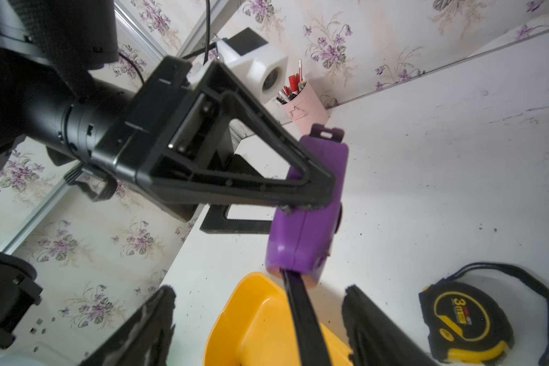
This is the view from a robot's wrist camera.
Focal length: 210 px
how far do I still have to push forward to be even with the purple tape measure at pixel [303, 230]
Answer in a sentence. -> Ignoring sideways offset, the purple tape measure at pixel [303, 230] is ahead of the fingertips along the tool axis by 1.5 cm.
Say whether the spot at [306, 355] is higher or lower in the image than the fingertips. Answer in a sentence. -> The spot at [306, 355] is lower in the image.
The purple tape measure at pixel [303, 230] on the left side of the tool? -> No.
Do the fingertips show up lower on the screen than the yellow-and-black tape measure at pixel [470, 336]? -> No.
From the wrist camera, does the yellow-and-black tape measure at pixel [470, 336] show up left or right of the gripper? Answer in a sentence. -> Measured against the claw, the yellow-and-black tape measure at pixel [470, 336] lies right.
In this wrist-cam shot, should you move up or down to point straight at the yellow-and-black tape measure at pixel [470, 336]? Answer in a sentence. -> In the camera picture, the vertical way to aim at the yellow-and-black tape measure at pixel [470, 336] is down.
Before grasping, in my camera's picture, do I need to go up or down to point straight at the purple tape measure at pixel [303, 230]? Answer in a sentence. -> For pointing at the purple tape measure at pixel [303, 230], the required shift in the wrist image is up.
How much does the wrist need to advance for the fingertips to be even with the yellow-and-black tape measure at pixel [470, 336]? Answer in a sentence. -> Along where the gripper points, the separation between its tips and the yellow-and-black tape measure at pixel [470, 336] is 4.8 cm.
